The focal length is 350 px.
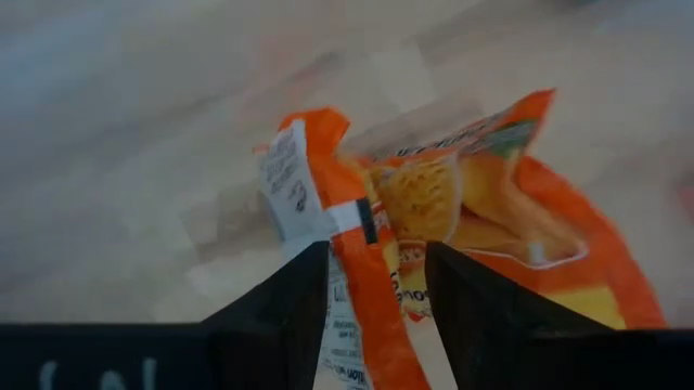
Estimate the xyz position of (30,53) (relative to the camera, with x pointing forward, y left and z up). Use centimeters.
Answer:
(19.2, 17.5, 8.0)

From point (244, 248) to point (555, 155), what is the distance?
0.736ft

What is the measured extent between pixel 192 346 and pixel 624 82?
12.67 inches

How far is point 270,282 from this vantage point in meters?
0.076

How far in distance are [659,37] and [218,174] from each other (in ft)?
1.065

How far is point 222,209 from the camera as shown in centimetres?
21.6

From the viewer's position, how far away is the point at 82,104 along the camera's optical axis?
198 millimetres

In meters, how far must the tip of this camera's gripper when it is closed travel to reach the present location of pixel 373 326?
0.023

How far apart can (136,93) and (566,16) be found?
284 millimetres

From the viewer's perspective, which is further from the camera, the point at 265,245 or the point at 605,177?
the point at 605,177

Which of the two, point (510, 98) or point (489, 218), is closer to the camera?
point (489, 218)

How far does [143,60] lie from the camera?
20.1cm

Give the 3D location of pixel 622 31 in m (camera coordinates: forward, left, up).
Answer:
(0.248, -0.196, 0.119)

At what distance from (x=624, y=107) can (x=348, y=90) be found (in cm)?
20.4

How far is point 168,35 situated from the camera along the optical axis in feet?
0.663

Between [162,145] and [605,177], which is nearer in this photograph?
[162,145]

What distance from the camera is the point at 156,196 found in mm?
209

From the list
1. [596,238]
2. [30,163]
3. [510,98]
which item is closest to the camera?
[596,238]

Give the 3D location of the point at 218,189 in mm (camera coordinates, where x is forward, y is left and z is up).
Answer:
(215, 80, 6)

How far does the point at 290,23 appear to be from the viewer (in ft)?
0.697

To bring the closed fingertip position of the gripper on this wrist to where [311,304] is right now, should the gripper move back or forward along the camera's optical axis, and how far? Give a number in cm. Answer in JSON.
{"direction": "back", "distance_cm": 3.0}

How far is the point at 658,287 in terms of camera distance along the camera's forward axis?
27.5cm

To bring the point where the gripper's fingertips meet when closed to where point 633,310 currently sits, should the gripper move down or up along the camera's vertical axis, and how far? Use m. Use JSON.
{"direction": "down", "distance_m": 0.022}

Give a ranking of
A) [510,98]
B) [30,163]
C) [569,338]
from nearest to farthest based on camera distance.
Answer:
[569,338] < [30,163] < [510,98]

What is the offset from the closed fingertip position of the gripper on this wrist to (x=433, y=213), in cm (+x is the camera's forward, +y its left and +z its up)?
(2.7, -2.3, 1.3)

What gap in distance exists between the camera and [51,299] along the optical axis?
20.4cm

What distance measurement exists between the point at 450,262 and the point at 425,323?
6.96 inches
